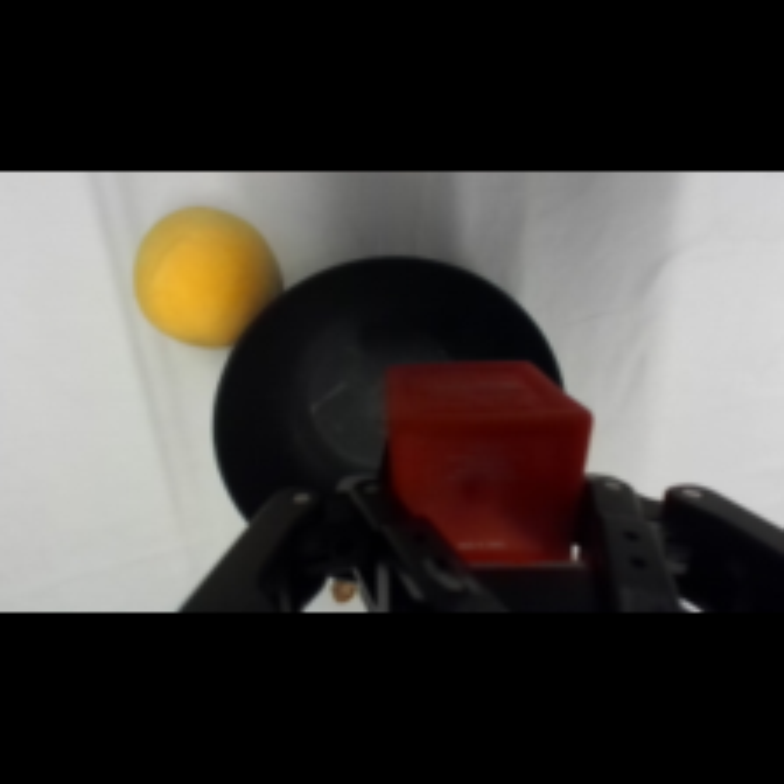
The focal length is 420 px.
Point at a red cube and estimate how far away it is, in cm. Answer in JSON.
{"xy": [481, 460], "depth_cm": 11.7}
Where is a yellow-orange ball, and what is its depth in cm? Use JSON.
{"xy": [208, 274], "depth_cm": 18.8}
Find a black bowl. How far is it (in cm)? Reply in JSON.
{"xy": [316, 376], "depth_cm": 25.4}
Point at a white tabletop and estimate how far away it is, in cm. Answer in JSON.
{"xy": [666, 299], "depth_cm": 25.6}
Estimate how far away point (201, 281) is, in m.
0.188
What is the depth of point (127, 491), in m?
0.275
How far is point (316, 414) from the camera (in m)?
0.262
